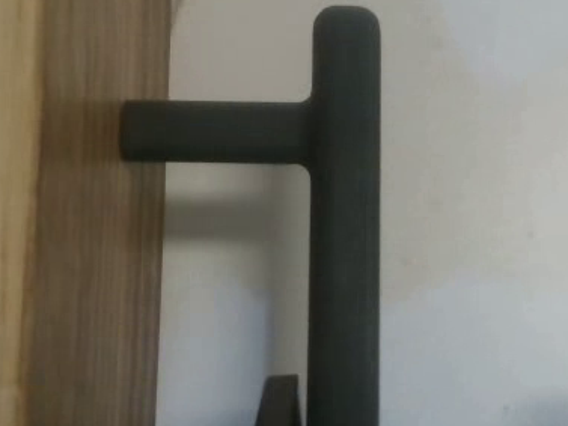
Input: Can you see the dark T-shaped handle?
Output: Yes.
